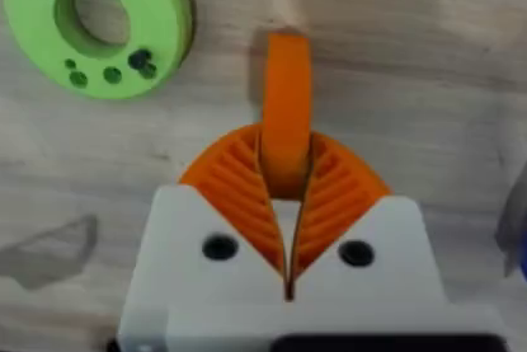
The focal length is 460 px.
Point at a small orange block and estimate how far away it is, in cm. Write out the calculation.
Position in the image: (286, 128)
Endpoints: (264, 114), (312, 117)
Size in the image = √((312 − 264)² + (117 − 114)²) = 48 px
Physical size ≈ 2.0 cm
Depth = focal length × physical size / size in the image = 460 × 2.0 / 48 = 19.2 cm
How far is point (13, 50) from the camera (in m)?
0.258
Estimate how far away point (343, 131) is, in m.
0.270
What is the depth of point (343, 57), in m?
0.247
